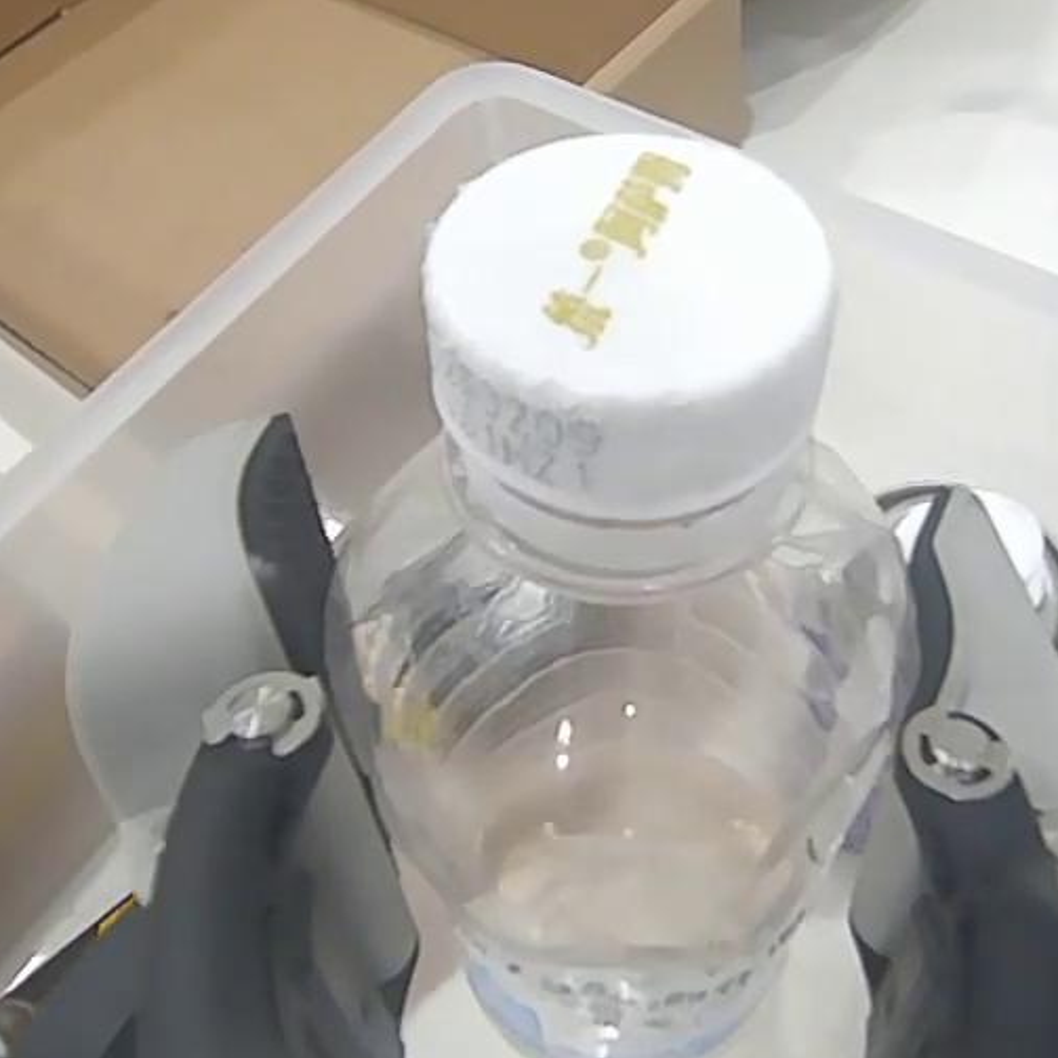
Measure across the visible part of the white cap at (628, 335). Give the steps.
Actual span ≈ 3.9 cm
Opposite edges: (628, 133), (628, 579)
Span in the image = 579 - 133 = 446 px
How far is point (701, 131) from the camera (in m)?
0.327
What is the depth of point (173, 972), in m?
0.075
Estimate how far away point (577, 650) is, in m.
0.094
